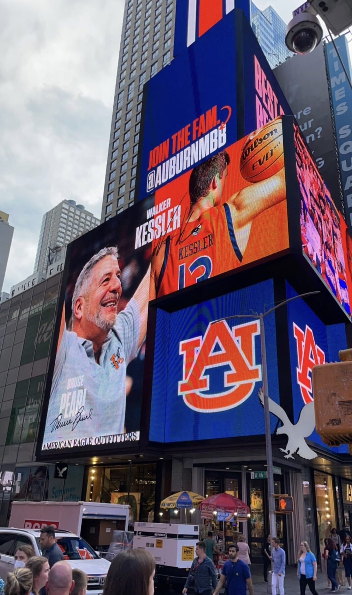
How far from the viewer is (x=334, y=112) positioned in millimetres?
50031

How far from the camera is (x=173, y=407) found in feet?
88.5

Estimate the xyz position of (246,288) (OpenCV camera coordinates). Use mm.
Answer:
(3853, -514, 26344)

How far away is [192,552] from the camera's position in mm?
16828

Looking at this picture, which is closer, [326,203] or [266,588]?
[266,588]

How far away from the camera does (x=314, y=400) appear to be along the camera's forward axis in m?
2.28

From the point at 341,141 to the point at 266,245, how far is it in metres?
29.2

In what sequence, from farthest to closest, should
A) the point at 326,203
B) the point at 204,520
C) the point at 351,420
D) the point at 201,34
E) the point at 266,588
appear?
the point at 201,34, the point at 326,203, the point at 204,520, the point at 266,588, the point at 351,420

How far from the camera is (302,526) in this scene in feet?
84.2

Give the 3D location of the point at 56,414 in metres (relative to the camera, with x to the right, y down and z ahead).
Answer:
(-8.07, 7.94, 32.50)

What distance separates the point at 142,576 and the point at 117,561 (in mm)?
209

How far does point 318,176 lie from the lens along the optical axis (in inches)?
1246

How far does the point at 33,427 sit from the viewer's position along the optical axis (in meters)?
38.3

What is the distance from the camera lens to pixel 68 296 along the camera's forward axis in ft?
117

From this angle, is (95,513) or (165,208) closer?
(95,513)

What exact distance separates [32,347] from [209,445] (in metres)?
23.1

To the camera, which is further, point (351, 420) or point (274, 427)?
point (274, 427)

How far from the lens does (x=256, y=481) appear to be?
28.1 meters

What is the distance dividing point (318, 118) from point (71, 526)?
46785 millimetres

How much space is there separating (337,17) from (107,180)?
255ft

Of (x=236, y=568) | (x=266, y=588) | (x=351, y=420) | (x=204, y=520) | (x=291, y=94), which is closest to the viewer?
(x=351, y=420)

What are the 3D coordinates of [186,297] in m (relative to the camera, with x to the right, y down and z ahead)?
(0.59, -0.03, 28.03)

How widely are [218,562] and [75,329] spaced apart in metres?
18.5
